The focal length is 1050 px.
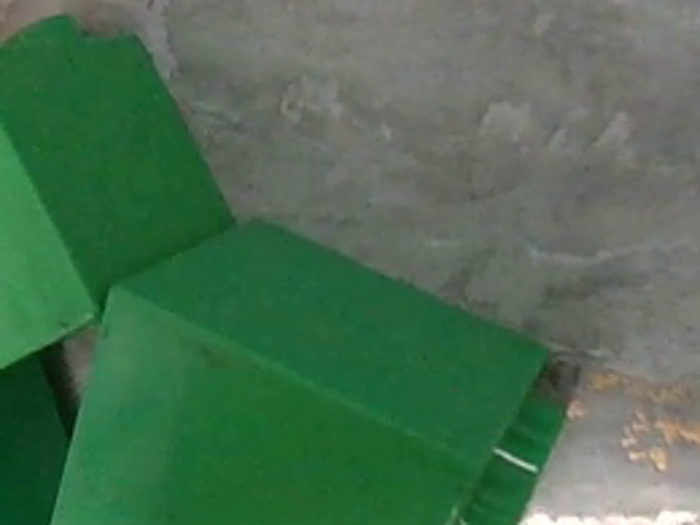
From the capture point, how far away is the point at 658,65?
0.107 metres

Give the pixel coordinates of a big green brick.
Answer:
(289, 453)

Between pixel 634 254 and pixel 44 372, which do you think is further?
pixel 44 372

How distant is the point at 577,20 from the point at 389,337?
0.038 m

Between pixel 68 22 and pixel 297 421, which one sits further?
pixel 68 22

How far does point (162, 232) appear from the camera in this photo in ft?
0.371

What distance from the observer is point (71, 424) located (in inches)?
5.67

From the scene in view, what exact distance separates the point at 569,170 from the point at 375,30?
26 millimetres

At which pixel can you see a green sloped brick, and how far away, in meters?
(25, 211), 0.100 meters

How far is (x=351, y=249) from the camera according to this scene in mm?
123

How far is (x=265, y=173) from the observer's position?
125 mm

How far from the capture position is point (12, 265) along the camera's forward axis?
0.102 m

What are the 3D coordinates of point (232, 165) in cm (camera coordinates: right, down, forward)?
(-1.4, -1.2, 12.6)

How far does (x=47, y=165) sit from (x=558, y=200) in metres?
0.053

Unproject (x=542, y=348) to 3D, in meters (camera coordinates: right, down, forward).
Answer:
(0.021, 0.010, 0.117)

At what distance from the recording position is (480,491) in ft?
0.314

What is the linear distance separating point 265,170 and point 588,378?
4.4 centimetres

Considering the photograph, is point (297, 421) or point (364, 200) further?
point (364, 200)

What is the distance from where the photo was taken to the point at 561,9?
0.109 metres
